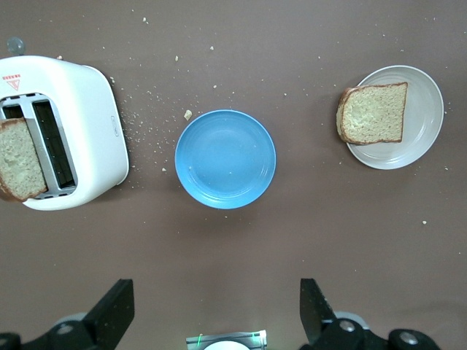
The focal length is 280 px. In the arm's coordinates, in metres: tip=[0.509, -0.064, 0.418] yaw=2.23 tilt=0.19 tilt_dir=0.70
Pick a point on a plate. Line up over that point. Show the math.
Plate: at (224, 151)
Spot straight below the gripper: (228, 152)
Error right in the image ≈ -0.009 m
Error up in the image ≈ 0.002 m
Image right, in the arm's axes = (cos(yaw), sin(yaw)) = (cos(2.23), sin(2.23)) = (-0.612, 0.790)
Image up, in the arm's axes = (-sin(yaw), cos(yaw)) = (-0.790, -0.612)
Move = error right × image right + error up × image up = -0.009 × (-0.612, 0.790) + 0.002 × (-0.790, -0.612) = (0.004, -0.008) m
New position = tip + move = (0.509, -0.064) + (0.004, -0.008) = (0.513, -0.072) m
Length of the move = √(0.004² + (-0.008)²) = 0.009 m
Lined up before the move (within 0.02 m)? 0.009 < 0.02, so yes
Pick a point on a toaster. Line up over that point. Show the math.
Toaster: at (63, 98)
Spot straight below the gripper: (228, 152)
Error right in the image ≈ -0.224 m
Error up in the image ≈ 0.111 m
Image right, in the arm's axes = (cos(yaw), sin(yaw)) = (cos(2.23), sin(2.23)) = (-0.612, 0.790)
Image up, in the arm's axes = (-sin(yaw), cos(yaw)) = (-0.790, -0.612)
Move = error right × image right + error up × image up = -0.224 × (-0.612, 0.790) + 0.111 × (-0.790, -0.612) = (0.049, -0.245) m
New position = tip + move = (0.509, -0.064) + (0.049, -0.245) = (0.558, -0.309) m
Length of the move = √(0.049² + (-0.245)²) = 0.250 m
Lined up before the move (within 0.02 m)? 0.250 ≥ 0.02, so no
